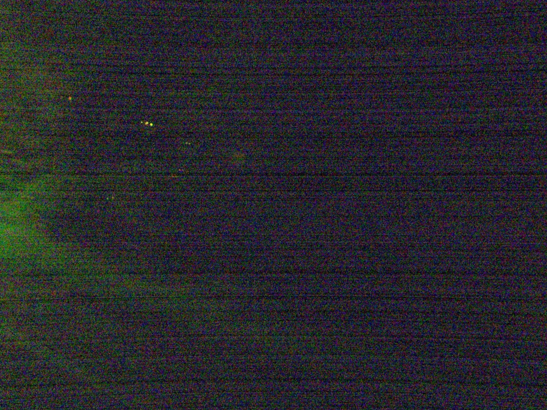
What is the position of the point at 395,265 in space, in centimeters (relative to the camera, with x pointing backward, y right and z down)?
(-609, 171, 81)

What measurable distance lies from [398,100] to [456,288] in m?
2.70

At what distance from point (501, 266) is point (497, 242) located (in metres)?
0.44

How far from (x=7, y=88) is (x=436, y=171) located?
12.7 meters

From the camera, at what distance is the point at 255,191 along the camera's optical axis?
4.95m

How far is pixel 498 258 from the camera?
4.53 m

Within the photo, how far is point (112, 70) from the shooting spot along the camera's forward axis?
34.9 feet

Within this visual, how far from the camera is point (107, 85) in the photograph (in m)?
9.54

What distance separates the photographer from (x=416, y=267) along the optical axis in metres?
5.99

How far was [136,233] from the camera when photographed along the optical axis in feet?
26.8

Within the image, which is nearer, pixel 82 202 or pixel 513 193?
pixel 513 193

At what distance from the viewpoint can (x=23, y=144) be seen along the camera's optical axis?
38.4 feet

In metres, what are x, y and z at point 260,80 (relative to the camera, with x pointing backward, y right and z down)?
(-5.45, -0.15, -1.49)

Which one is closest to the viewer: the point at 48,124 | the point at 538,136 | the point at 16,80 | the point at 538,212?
the point at 538,212

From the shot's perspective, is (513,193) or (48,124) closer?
(513,193)

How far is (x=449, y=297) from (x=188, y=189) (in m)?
3.53

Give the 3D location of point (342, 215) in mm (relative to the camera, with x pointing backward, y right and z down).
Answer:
(-5834, 927, 132)

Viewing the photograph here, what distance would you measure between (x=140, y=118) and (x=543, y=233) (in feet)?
26.4

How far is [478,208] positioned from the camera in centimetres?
466

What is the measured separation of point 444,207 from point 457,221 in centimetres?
23

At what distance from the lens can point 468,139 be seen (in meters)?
5.23

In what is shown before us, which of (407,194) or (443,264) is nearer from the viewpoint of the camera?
(443,264)

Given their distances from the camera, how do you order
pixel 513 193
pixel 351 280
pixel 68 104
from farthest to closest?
pixel 68 104 → pixel 351 280 → pixel 513 193
